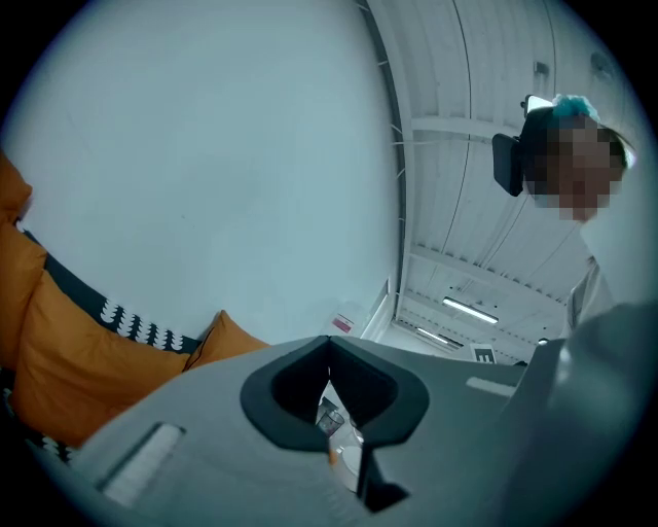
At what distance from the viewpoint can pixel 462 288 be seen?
2.784 meters

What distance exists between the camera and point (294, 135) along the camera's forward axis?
0.618 m

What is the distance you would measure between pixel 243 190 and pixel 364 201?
1053 mm

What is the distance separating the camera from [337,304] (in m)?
1.546

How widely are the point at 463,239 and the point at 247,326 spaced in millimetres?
2925

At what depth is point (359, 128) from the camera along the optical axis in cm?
93.8

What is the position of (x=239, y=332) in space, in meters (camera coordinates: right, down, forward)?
(-0.421, 0.333, 0.630)

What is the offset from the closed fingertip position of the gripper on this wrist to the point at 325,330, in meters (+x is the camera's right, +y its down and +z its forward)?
(-0.044, 0.606, 1.295)

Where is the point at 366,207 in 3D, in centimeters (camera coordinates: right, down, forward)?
(35.0, -51.0, 138.9)

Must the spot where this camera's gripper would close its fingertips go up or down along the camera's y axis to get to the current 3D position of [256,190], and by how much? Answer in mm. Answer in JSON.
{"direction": "up", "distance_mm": 355}

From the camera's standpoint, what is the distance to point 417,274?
3441 mm

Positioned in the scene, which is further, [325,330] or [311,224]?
[325,330]

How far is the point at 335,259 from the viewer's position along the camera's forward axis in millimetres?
1248

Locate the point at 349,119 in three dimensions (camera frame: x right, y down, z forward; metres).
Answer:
(0.136, -0.967, 0.836)

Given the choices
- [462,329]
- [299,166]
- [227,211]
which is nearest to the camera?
[227,211]

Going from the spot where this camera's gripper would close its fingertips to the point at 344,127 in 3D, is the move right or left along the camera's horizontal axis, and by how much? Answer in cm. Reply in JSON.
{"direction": "right", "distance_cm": 9.6}

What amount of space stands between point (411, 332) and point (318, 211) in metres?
7.723

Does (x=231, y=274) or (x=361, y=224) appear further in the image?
(x=361, y=224)

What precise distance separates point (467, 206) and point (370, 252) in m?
1.488

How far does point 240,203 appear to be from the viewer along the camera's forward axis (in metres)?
0.559

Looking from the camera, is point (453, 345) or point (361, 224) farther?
point (453, 345)

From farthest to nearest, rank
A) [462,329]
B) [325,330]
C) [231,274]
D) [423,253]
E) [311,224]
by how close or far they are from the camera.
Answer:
[462,329] > [423,253] > [325,330] > [311,224] > [231,274]

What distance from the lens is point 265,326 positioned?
2.852ft

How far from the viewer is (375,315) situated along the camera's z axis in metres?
4.332

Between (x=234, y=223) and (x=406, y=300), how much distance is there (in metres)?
5.296

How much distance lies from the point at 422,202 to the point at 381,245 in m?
0.926

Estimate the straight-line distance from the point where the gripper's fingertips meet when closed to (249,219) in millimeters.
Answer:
657
